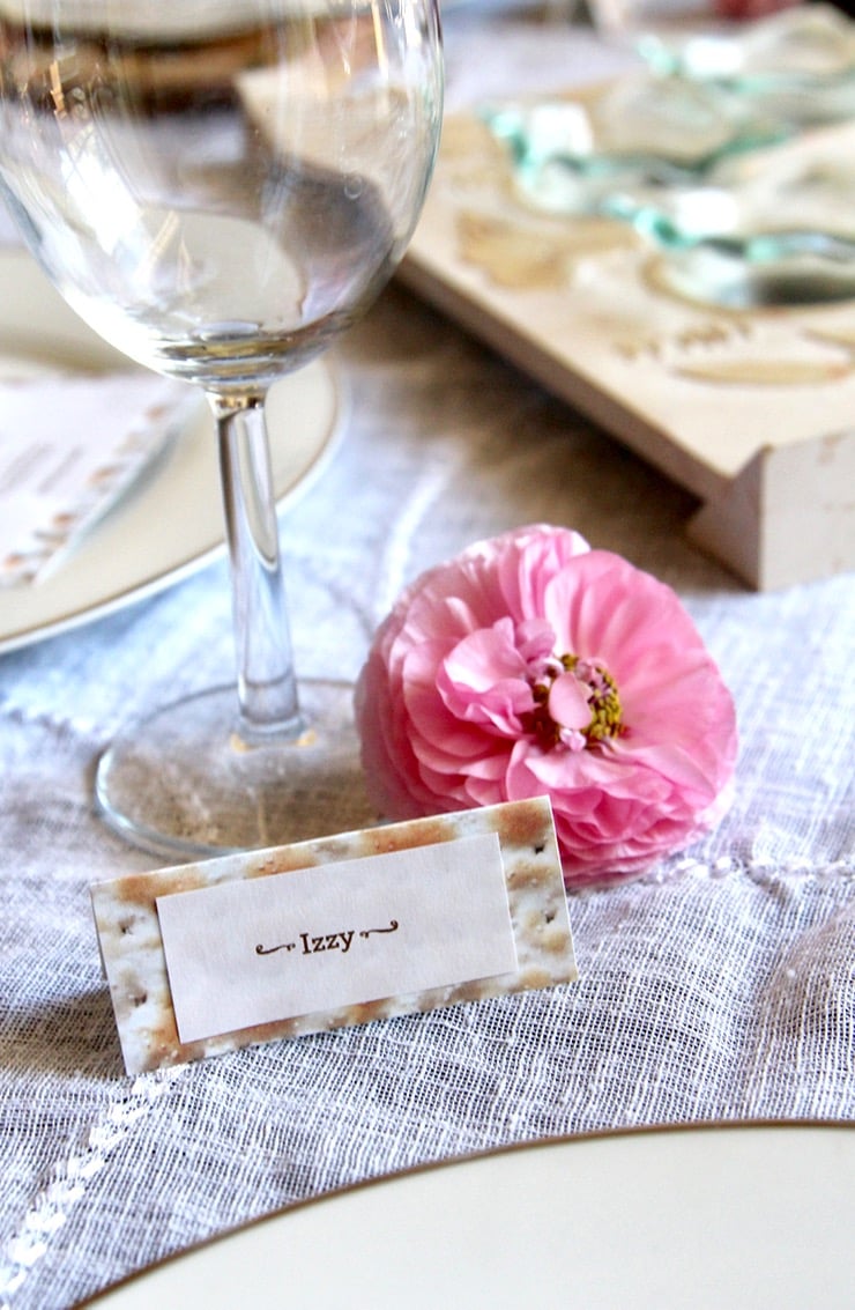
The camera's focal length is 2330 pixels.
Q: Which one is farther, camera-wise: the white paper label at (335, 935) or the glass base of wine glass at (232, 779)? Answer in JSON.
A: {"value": "glass base of wine glass"}
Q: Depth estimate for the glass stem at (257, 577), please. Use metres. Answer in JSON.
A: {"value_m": 0.485}
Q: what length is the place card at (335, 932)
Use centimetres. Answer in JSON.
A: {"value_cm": 8.5}
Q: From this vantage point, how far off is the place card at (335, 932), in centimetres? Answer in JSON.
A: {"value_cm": 42.5}
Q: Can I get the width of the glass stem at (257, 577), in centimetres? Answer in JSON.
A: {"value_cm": 1.0}
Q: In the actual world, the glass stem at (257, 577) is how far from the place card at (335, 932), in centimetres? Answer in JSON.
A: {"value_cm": 9.2}
